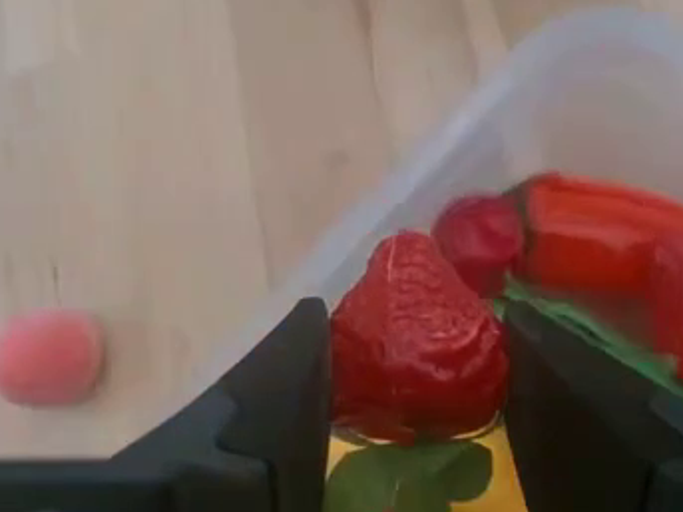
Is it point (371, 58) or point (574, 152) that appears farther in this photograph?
point (371, 58)

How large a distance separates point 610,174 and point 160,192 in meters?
0.15

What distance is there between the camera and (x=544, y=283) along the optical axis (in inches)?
6.57

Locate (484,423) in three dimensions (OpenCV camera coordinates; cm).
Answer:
(2.2, 2.5, 9.7)

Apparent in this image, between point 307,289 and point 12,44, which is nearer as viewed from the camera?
point 307,289

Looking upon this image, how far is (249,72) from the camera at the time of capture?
233mm

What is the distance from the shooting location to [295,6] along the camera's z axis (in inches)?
9.38

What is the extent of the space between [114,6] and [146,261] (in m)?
0.11

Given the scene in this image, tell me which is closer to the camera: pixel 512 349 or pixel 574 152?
pixel 512 349

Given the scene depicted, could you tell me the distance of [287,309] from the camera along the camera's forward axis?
20.6cm

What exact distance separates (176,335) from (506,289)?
10.7 centimetres

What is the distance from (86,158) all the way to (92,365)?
0.08 metres

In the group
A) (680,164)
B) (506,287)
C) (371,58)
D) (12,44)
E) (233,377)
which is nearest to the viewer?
(233,377)

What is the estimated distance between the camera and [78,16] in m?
0.25

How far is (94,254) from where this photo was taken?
8.78 inches

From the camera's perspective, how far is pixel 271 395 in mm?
72

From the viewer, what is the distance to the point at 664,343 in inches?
5.98

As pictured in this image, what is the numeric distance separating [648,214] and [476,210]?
0.04 meters

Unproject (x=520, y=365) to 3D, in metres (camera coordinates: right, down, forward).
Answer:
(0.025, 0.015, 0.089)

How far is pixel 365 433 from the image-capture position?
98 mm

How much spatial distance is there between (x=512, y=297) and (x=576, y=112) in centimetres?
7.9

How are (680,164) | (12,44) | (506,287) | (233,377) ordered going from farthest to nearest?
(12,44) > (680,164) > (506,287) > (233,377)

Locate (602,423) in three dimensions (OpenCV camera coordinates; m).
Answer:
(0.027, 0.018, 0.067)
